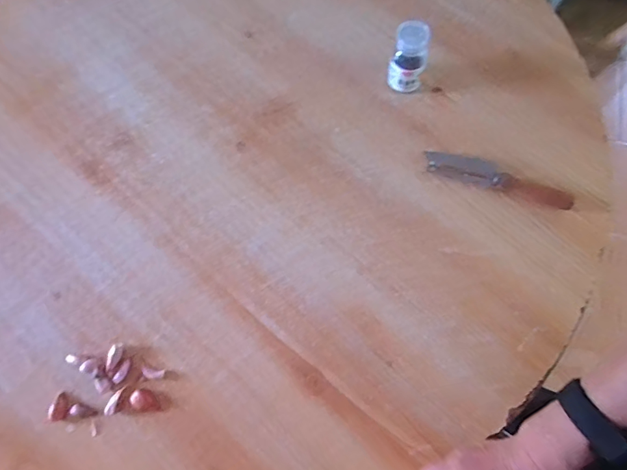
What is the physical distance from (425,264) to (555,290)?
0.540 ft

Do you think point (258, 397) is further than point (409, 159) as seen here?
No

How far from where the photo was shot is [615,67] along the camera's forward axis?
1.476m

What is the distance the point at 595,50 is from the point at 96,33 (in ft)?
5.380

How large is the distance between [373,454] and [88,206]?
48.4 cm

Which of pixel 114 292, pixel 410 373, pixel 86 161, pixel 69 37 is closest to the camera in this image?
pixel 410 373

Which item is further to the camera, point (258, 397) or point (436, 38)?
point (436, 38)

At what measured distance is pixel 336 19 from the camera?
25.40 inches

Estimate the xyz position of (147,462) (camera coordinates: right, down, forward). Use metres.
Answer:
(-0.185, 0.255, 0.472)

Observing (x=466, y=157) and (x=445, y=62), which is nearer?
(x=466, y=157)

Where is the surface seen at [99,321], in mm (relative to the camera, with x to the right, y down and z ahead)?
(-267, 109, 538)

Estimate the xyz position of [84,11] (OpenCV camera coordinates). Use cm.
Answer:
(-36.0, -35.1, 69.5)

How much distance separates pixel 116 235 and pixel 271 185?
21.3 centimetres

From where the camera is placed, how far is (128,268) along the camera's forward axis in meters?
0.553

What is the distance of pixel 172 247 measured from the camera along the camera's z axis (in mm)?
557

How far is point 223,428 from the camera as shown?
19.03 inches

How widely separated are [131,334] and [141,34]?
18.00 inches

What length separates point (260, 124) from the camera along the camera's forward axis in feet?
1.978

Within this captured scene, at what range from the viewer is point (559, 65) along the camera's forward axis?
0.598 meters

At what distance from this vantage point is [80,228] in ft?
1.891

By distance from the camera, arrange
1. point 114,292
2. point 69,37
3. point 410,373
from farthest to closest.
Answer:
point 69,37
point 114,292
point 410,373

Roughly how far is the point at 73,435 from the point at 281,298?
284 millimetres

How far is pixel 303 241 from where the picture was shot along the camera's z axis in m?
0.545
